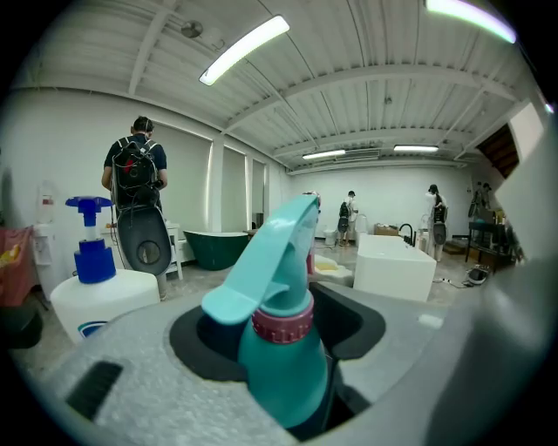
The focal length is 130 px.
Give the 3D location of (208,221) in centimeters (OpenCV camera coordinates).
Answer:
(-146.8, 2.6, 253.0)

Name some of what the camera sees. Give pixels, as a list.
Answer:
- spray bottle [283, 357]

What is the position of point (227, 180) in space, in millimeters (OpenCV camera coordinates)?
(-1199, -924, 2864)

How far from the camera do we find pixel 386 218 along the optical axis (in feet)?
11.358

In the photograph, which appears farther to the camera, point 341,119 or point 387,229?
point 387,229

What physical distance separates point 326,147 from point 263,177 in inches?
83.06

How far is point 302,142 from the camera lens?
327.5 cm

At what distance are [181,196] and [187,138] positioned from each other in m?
1.142

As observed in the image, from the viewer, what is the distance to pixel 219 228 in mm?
2625

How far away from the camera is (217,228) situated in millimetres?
2597

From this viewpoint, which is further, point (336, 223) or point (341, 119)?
point (336, 223)

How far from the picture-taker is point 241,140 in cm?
303.5

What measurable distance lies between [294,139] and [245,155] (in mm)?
1376

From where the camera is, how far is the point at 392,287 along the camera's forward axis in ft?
3.254

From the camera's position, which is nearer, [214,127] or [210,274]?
[210,274]

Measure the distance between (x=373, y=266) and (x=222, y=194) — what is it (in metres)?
2.943

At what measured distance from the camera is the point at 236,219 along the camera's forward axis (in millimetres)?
3121

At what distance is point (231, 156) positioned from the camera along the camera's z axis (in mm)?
2903
